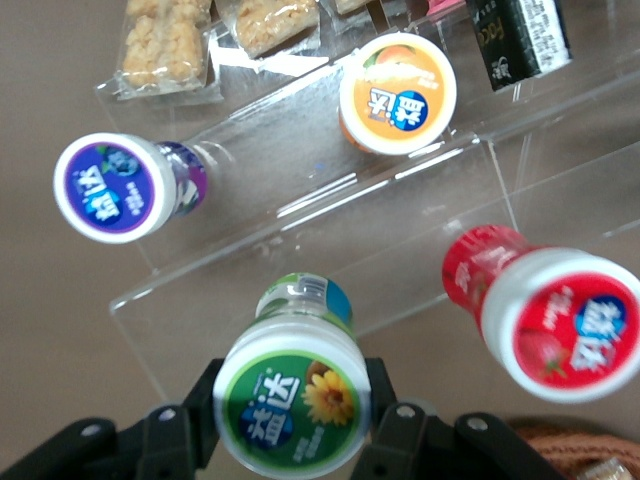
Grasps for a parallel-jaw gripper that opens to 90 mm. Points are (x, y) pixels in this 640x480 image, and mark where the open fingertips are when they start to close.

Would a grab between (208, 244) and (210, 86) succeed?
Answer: No

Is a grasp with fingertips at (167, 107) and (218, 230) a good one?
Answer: No

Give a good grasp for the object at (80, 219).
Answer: [[125, 119], [150, 251]]

